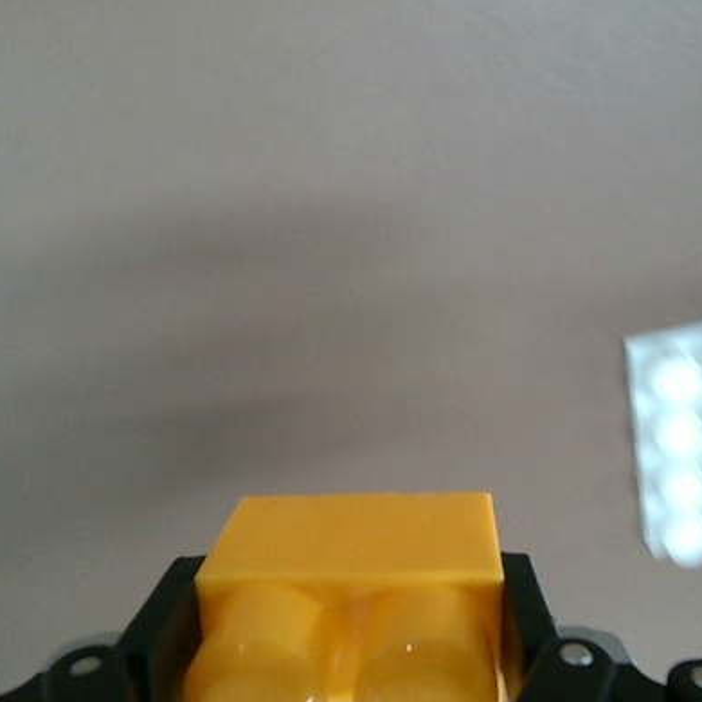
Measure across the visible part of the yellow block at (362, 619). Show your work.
Physical span ~ 6.0 cm
Endpoints: (200, 619), (503, 619)
Span in the image = 503 - 200 = 303 px
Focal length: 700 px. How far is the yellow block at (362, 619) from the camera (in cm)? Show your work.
Depth = focal length * physical span / span in the image = 700 * 6.0 / 303 = 13.9 cm
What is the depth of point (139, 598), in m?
0.382
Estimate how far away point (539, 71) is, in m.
0.324
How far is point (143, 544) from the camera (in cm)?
37.3
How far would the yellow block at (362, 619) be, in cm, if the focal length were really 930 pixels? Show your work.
Depth = focal length * physical span / span in the image = 930 * 6.0 / 303 = 18.4 cm
